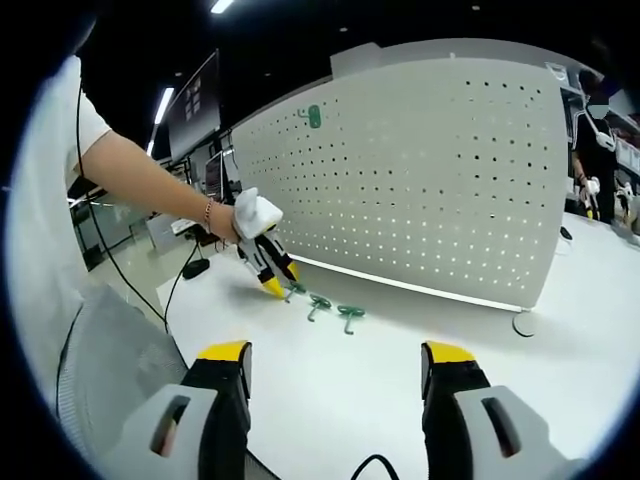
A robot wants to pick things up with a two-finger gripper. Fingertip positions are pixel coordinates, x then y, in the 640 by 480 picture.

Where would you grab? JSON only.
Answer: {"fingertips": [[310, 311], [328, 295]]}

